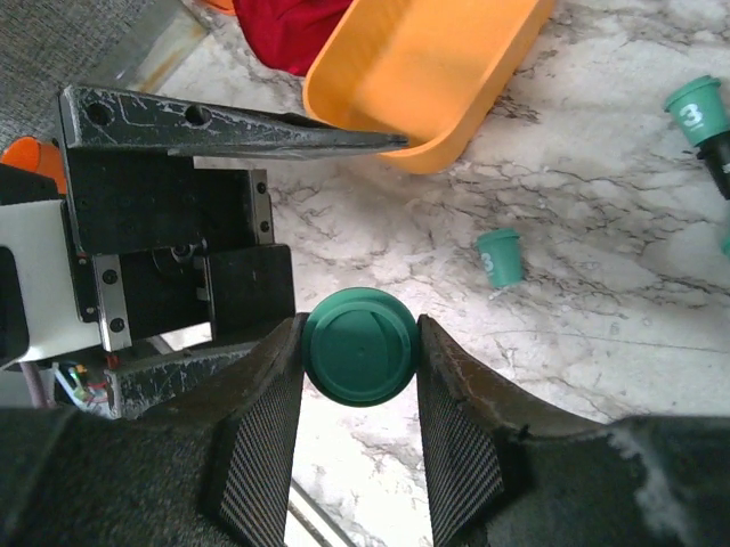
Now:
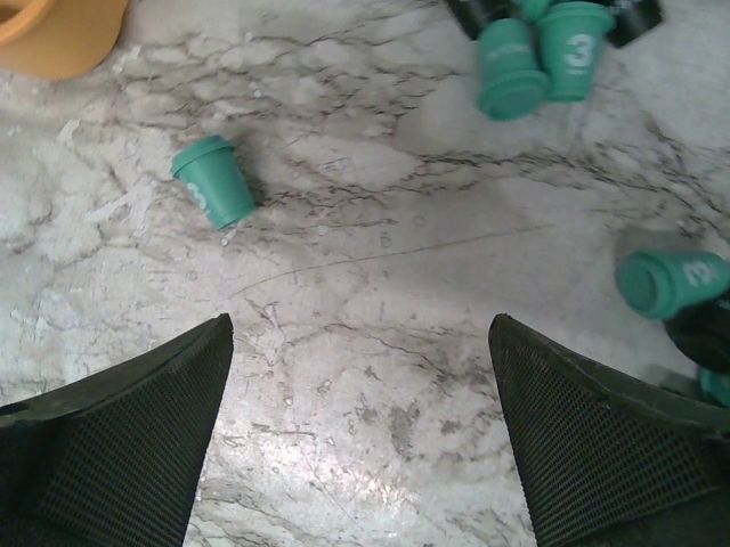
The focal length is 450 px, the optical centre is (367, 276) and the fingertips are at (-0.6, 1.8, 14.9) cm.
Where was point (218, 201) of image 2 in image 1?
[502, 270]
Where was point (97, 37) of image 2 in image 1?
[451, 155]
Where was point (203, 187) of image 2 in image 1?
[494, 258]
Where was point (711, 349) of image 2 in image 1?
out of view
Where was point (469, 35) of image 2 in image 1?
[724, 196]
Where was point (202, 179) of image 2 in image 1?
[495, 253]
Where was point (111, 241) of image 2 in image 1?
[416, 276]
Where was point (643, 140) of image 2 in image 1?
out of view
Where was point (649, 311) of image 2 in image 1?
out of view
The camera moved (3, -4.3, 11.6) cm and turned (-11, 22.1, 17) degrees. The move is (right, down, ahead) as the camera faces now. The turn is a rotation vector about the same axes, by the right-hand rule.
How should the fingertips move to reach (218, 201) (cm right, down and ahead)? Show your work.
In image 1: (502, 270)
Lens distortion: small
With the camera's turn undone = (502, 270) rotated by (11, -22.1, -17) degrees = (307, 171)
Disparity in x = 307 - 218 = 89 px
Pixels from centre = 307 - 367 = -60 px
Depth = (focal length * move right - pixels from centre * move ahead) / disparity = (450 * 3 - (-60) * 11.6) / 89 = (1350 - (-696)) / 89 = 2046 / 89 = 23.0 cm
Right of the camera = (x - centre x) * depth / focal length = (218 - 367) * 23.0 / 450 = -7.6 cm
Down from the camera = (y - centre y) * depth / focal length = (201 - 276) * 23.0 / 450 = -3.8 cm
From the fingertips = (right, down, depth) - fingertips = (-7.6, -3.8, 23.0) - (-0.6, 1.8, 14.9) = (-7.0, -5.6, 8.1) cm
Between the fingers? no
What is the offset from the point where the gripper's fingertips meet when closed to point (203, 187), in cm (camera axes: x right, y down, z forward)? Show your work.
In image 1: (494, 258)
Lens distortion: small
With the camera's turn undone = (494, 258) rotated by (11, -22.1, -17) degrees = (296, 161)
Disparity in x = 296 - 203 = 93 px
Pixels from centre = 296 - 367 = -71 px
Depth = (focal length * move right - pixels from centre * move ahead) / disparity = (450 * 3 - (-71) * 11.6) / 93 = (1350 - (-823.6)) / 93 = 2173.6 / 93 = 23.4 cm
Right of the camera = (x - centre x) * depth / focal length = (203 - 367) * 23.4 / 450 = -8.5 cm
Down from the camera = (y - centre y) * depth / focal length = (187 - 276) * 23.4 / 450 = -4.6 cm
From the fingertips = (right, down, depth) - fingertips = (-8.5, -4.6, 23.4) - (-0.6, 1.8, 14.9) = (-7.9, -6.4, 8.5) cm
Between the fingers? no
